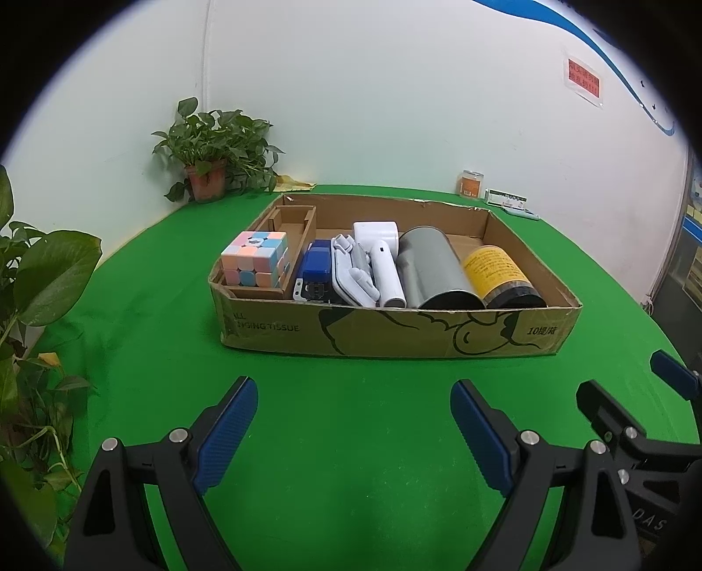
Q1. Compute the depth of the pastel puzzle cube at (255, 259) in camera coordinates.
A) 0.252 m
B) 0.555 m
A1. A

Q2. Compute the depth of the spot at pixel (337, 484) in camera coordinates.
A) 0.176 m
B) 0.116 m
C) 0.265 m
A2. A

Q3. Compute the depth of the spot at pixel (467, 94) in camera coordinates.
A) 0.709 m
B) 1.418 m
A3. A

Q4. Compute the depth of the spot at pixel (326, 399) in camera coordinates.
A) 1.735 m
B) 0.243 m
C) 0.901 m
D) 0.468 m
A4. B

Q5. Compute the depth of the spot at pixel (500, 344) in camera coordinates.
A) 0.081 m
B) 0.267 m
C) 0.147 m
A5. B

Q6. Compute the depth of the spot at pixel (279, 233) in camera coordinates.
A) 0.287 m
B) 0.193 m
C) 0.427 m
D) 0.130 m
A6. A

Q7. Tell me the distance from the viewpoint to the spot at pixel (281, 198).
A) 1.325 m
B) 0.815 m
C) 0.501 m
D) 2.156 m
A7. C

